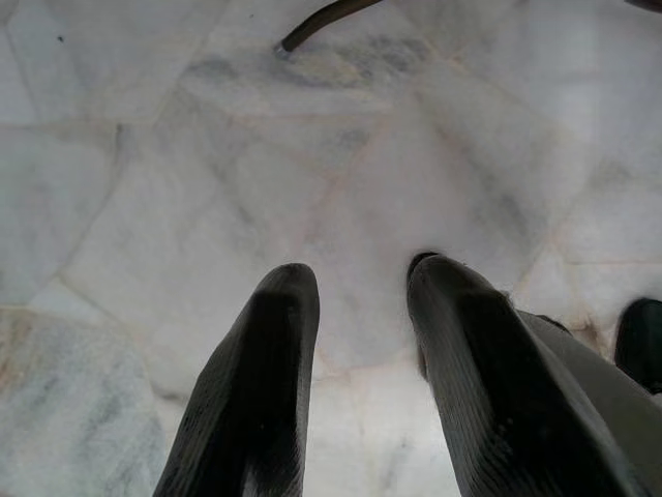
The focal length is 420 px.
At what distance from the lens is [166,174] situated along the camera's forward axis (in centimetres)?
69.8

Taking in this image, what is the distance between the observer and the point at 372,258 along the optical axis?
0.653m

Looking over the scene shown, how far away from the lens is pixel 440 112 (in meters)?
0.648

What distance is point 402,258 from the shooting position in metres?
0.648

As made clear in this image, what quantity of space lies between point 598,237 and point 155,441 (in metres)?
0.765

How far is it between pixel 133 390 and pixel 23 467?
0.241 m

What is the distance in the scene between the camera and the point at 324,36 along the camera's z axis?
0.669 meters

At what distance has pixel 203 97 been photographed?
0.693m

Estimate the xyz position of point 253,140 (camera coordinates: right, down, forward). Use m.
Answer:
(-0.130, -0.173, 0.680)

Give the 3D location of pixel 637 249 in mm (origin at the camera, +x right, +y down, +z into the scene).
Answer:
(443, 2, 612)

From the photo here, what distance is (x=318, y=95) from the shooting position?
2.193 ft

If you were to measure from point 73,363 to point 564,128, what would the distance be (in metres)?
0.875

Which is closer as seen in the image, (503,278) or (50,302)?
(503,278)

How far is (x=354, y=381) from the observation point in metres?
0.649

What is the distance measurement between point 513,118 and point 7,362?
0.929 meters

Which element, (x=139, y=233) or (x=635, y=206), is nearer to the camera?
(x=635, y=206)

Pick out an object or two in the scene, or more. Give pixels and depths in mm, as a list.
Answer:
- pale tiled floor (155, 155): 701 mm
